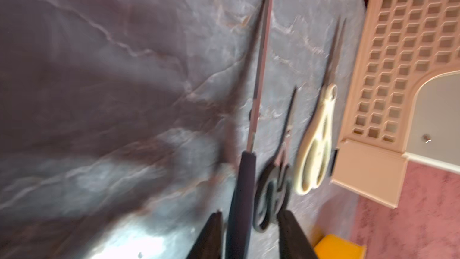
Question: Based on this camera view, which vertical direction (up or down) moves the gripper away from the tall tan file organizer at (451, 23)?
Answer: down

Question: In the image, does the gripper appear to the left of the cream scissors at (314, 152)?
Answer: yes

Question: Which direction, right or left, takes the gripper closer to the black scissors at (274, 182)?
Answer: right

